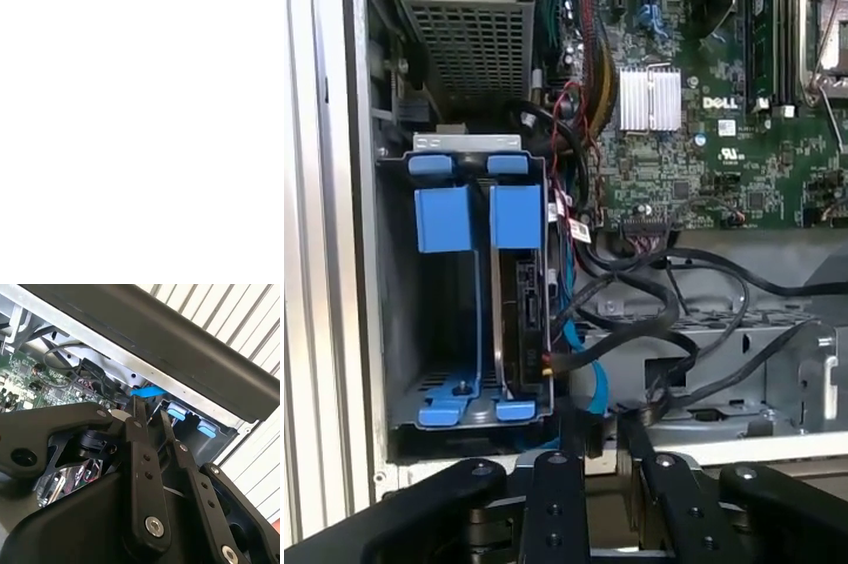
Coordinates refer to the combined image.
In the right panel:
- Which one is deeper in the image, the disk at (526, 310) or point (645, 268)?
- Point (645, 268)
- Checking: how far is point (800, 129) from the disk at (526, 310) in centimeters?
- ~27.8 cm
- For point (800, 129) and point (425, 99), which is farther from the camera?
- Point (800, 129)
- How far apart are point (644, 443) and point (425, 99) in real space, point to point in centimeters?
- ~17.1 cm
- depth of point (801, 36)
Use centimeters.
- ~34.5 cm
- From the viewpoint of this shot, is point (644, 443) under 5.2 cm away? (Y/N)
- N
- If I'm looking through this camera, how far away is point (443, 430) in centimeters?
- ~19.6 cm
- How far is point (645, 268) from point (451, 21) in centimeters?
- ~20.7 cm
